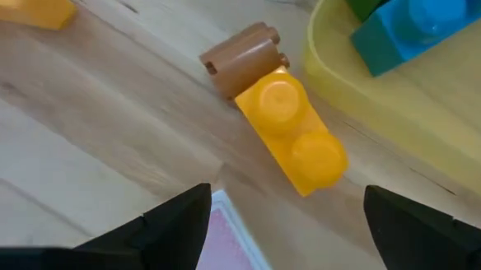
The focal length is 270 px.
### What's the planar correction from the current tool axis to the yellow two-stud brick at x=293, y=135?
Move the gripper 4 millimeters right and 17 millimeters up.

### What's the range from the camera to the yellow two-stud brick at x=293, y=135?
I'd estimate 129 millimeters.

